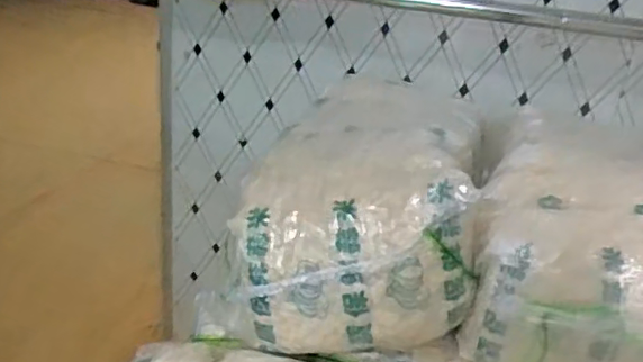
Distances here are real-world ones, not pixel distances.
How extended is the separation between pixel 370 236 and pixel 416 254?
5.4 cm

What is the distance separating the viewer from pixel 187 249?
1.681 m

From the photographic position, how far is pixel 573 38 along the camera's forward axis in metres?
1.273

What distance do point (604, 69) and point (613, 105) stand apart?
7.4 cm

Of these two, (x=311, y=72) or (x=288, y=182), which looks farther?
(x=311, y=72)

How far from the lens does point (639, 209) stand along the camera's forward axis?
0.793 m

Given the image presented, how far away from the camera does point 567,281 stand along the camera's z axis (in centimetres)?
72.5

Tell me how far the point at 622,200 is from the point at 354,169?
31.4 cm

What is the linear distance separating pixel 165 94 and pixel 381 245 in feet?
2.967

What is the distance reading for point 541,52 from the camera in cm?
129.6

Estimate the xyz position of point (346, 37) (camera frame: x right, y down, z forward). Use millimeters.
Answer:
(50, -285, 1362)

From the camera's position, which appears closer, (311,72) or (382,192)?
(382,192)

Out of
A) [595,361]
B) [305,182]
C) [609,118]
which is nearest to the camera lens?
[595,361]

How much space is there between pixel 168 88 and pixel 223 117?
13.6 cm

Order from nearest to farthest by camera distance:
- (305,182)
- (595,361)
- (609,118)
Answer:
(595,361), (305,182), (609,118)

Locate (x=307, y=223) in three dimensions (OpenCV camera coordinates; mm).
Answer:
(-16, 47, 762)

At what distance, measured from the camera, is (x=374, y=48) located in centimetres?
136.4

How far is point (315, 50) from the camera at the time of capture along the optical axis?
138.8cm

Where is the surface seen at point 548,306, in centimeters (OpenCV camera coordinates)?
(24.1, 13.4, 72.9)

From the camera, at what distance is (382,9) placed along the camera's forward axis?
52.29 inches

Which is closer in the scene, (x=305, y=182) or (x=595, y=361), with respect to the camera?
(x=595, y=361)

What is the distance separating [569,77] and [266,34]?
59.5cm

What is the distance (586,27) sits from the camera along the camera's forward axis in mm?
1257
